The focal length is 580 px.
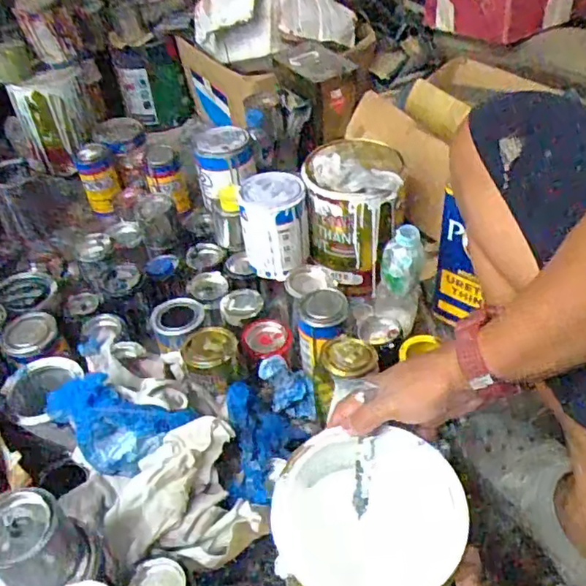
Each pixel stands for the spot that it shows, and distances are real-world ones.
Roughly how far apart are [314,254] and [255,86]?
383 millimetres

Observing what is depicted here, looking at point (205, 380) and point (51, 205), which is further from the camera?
point (51, 205)

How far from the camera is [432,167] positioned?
0.990 meters

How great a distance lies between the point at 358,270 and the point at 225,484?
40.1cm

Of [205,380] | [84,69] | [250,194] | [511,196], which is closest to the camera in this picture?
[511,196]

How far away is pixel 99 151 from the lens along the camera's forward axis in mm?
1141

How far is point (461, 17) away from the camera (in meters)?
1.148

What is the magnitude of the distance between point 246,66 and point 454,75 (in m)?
0.436

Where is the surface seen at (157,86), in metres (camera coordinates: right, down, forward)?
(-0.317, -0.483, 1.360)

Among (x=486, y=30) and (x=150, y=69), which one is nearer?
(x=486, y=30)

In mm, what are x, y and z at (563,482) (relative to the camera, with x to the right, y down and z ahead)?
(276, 193, 592)

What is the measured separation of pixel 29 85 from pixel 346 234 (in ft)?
2.653

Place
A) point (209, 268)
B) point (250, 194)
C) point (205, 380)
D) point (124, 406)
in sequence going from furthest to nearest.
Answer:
1. point (209, 268)
2. point (250, 194)
3. point (205, 380)
4. point (124, 406)

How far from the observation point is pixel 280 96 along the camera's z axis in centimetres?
109.9

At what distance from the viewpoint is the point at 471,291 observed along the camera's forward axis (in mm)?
853

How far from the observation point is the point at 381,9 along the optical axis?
4.425 feet

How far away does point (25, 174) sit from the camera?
3.735ft

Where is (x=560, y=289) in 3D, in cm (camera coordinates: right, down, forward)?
(18.3, -0.2, 39.8)

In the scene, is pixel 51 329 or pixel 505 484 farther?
pixel 51 329

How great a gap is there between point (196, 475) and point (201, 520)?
0.054 meters

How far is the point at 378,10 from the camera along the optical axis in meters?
1.335

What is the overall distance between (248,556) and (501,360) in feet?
1.314

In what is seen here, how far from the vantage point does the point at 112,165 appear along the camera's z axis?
45.21 inches
